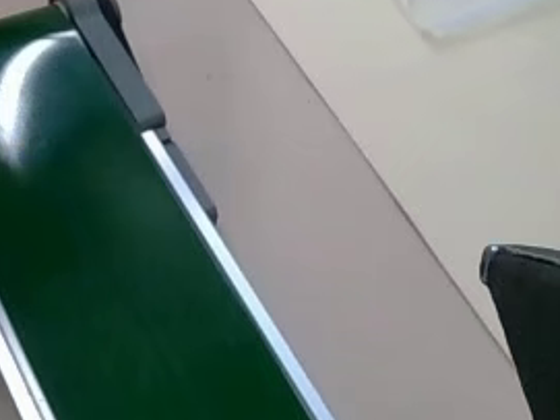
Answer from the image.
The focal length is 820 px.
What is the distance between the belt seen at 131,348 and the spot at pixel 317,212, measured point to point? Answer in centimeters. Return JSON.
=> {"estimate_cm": 16.2}
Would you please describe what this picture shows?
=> A glossy dark green conveyor belt with silvery side rails runs diagonally along the left, beside pale flat surfaces, with a black object at the right edge.
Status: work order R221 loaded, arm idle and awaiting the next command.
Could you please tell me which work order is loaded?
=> The loaded work order is R221.
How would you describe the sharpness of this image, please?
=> Somewhat soft and slightly blurry.
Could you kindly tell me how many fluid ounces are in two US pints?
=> Two US pints contain 32 US fluid ounces.
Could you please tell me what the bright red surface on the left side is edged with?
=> The surface on the left is actually dark green, and it is edged with silvery metal strips.
